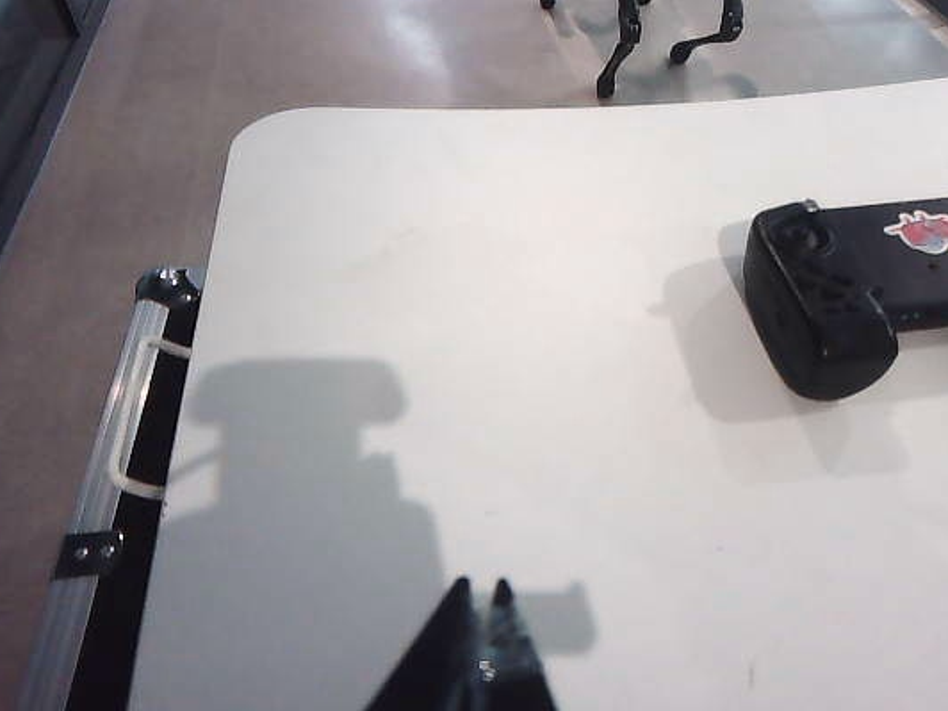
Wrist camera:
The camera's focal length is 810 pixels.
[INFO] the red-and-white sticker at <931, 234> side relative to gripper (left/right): right
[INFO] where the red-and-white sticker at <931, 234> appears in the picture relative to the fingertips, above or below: above
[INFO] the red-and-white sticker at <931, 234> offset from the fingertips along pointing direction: 12.5 in
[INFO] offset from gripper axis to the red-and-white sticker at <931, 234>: right: 7.9 in; down: 4.0 in
